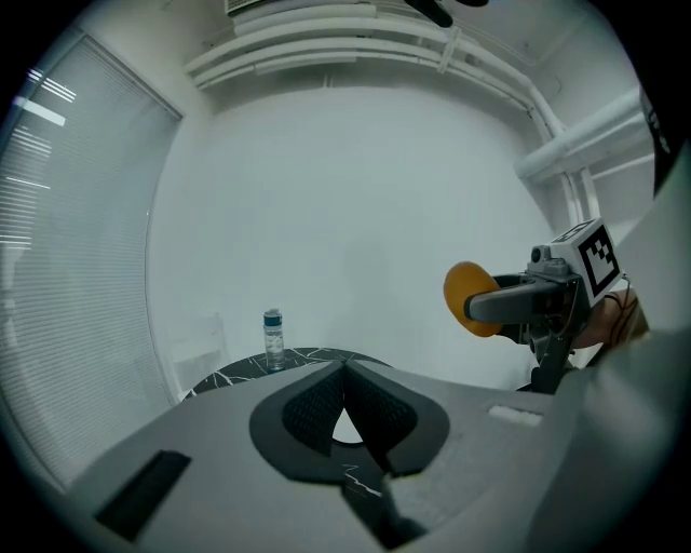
> Please determine how far apart the point at [256, 238] and the bottle seen at [272, 337] are. Give it in m.
Around 0.647 m
> Please determine how far apart the point at [367, 355] and the point at [316, 273] are. Give it in m.
Around 0.554 m
> Please determine how far apart the point at [454, 230] and the mango seen at [461, 283] are. Give it in m.
Around 0.898 m
> Please determine how far apart the point at [212, 239] and the point at [444, 164] are. Give it in m.
Around 1.624 m
